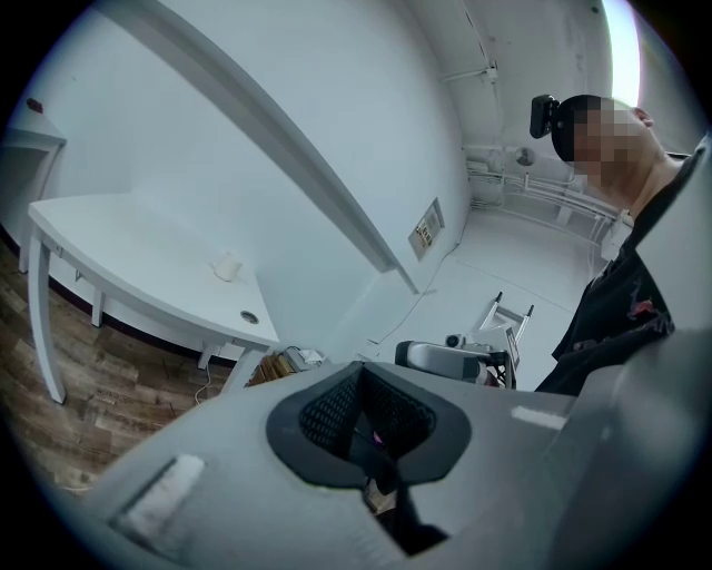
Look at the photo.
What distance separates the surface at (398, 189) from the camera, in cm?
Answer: 112.0 cm
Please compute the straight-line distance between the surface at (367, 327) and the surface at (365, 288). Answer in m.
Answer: 0.444 m
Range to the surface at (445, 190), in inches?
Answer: 59.6 in
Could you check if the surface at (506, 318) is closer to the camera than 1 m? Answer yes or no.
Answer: no
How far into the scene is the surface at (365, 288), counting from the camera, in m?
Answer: 1.578 m
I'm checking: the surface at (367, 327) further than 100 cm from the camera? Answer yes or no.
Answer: yes
